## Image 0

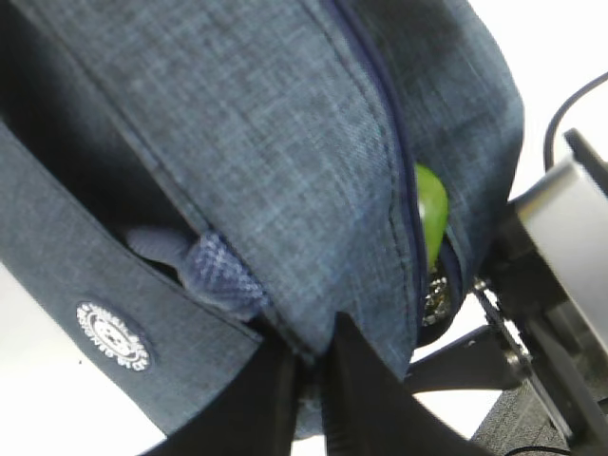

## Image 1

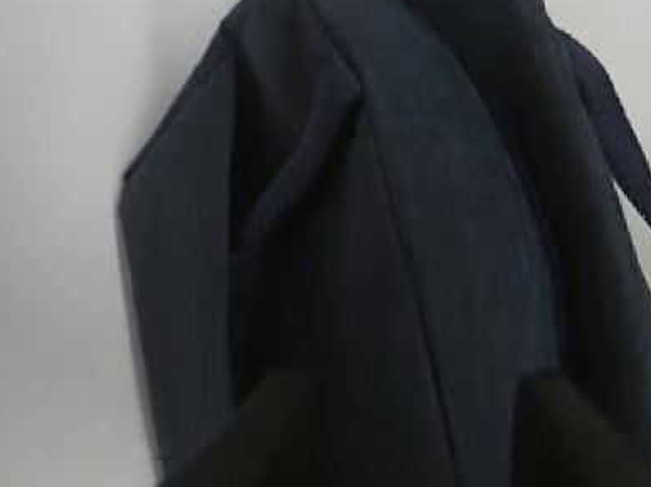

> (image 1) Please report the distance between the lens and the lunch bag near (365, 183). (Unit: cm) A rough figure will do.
Around 22 cm.
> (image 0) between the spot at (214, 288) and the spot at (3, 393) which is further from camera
The spot at (3, 393) sits farther back.
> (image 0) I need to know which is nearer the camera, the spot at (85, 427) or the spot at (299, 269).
The spot at (299, 269) sits closer.
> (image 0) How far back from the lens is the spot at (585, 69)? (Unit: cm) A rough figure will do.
That's 44 cm.
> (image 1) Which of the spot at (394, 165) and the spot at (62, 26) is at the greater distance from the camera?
Farther: the spot at (62, 26)
